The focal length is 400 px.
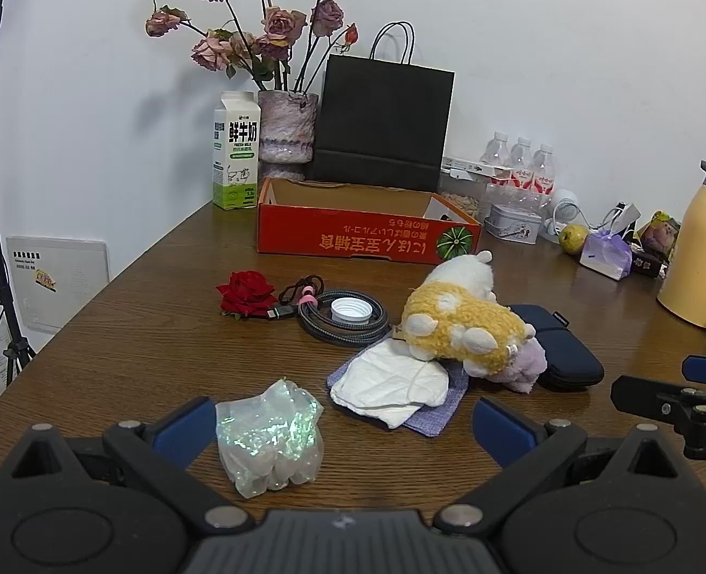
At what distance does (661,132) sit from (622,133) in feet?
0.524

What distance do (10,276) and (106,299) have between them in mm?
1027

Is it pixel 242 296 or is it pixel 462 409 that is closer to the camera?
pixel 462 409

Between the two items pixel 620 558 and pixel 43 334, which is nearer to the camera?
pixel 620 558

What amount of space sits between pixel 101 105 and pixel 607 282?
121.4cm

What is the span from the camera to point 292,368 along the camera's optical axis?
0.324 meters

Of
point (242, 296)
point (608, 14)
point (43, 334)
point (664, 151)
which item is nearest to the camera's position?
point (242, 296)

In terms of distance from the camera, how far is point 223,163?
714mm

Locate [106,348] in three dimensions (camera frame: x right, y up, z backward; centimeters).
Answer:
(-21.8, -5.3, -30.4)

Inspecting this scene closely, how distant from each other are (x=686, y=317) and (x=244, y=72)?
3.382ft

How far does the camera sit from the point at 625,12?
2.258 ft

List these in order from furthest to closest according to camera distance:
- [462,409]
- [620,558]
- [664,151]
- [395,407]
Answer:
[664,151] > [462,409] > [395,407] > [620,558]

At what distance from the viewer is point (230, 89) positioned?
2.645 feet

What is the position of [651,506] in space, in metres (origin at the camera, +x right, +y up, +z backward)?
(0.054, -0.039, -0.049)

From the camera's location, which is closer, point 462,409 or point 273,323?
point 462,409

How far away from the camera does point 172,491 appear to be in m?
0.062

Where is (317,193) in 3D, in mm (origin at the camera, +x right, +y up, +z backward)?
(-66, 177, -747)

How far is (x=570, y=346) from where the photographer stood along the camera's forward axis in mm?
358

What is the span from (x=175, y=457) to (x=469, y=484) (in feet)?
0.656

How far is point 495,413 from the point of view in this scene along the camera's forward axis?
0.389 ft

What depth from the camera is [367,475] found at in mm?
232

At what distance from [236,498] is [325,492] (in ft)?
0.174

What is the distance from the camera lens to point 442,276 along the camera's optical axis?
34.5 cm
